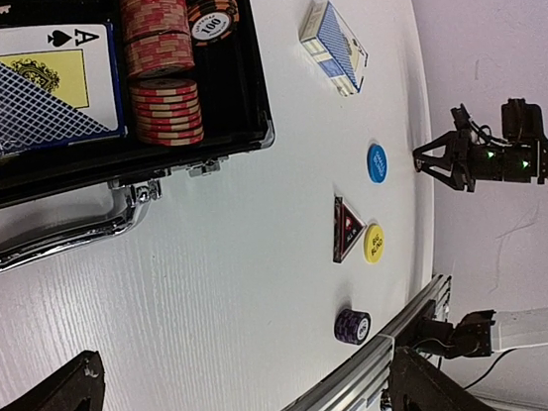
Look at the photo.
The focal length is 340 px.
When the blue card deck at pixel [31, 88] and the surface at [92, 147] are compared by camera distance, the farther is the surface at [92, 147].
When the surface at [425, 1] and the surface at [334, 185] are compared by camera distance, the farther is the surface at [425, 1].
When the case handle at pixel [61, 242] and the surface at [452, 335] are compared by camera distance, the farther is the surface at [452, 335].
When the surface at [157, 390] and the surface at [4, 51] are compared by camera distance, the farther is the surface at [157, 390].
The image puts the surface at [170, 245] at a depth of 21.4 centimeters.
